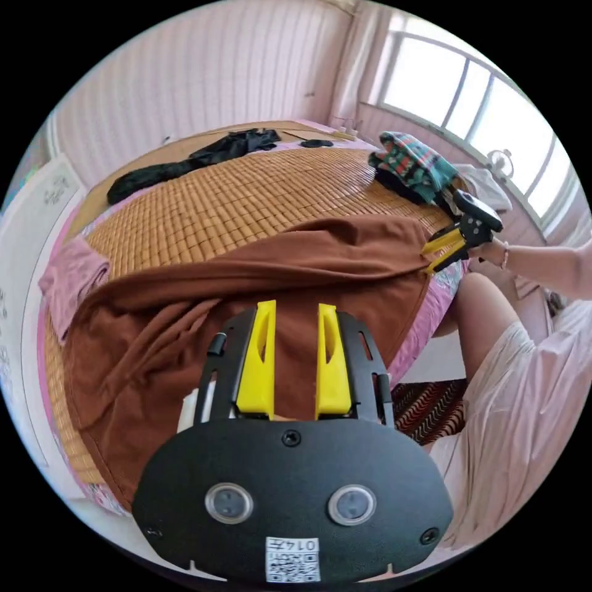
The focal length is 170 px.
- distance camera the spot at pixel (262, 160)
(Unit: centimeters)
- 57.3 centimeters
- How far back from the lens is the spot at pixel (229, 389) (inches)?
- 2.5 inches
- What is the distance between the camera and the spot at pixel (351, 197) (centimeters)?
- 49.7 centimeters
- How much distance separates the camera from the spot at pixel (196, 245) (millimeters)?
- 338 millimeters
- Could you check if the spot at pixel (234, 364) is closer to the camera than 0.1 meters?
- yep
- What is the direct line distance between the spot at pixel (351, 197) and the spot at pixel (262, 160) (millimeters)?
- 412 millimeters
